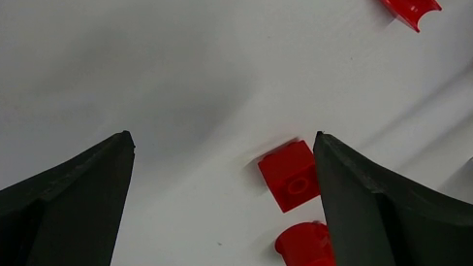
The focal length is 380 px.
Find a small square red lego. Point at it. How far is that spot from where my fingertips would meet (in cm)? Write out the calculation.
Where the fingertips would meet: at (221, 140), depth ≈ 14.9 cm
Small square red lego: at (288, 170), depth ≈ 21.6 cm
Forward = object depth - fingertip depth = 21.6 - 14.9 = 6.7 cm
Right of the fingertips ≈ 3.5 cm
Down from the fingertips ≈ 2.5 cm
Distance = sqrt(forward^2 + right^2 + down^2) = sqrt(6.7^2 + 3.5^2 + 2.5^2) = 8.0 cm
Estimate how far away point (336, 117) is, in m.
0.232
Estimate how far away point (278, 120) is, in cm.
21.9
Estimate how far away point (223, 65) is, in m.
0.187
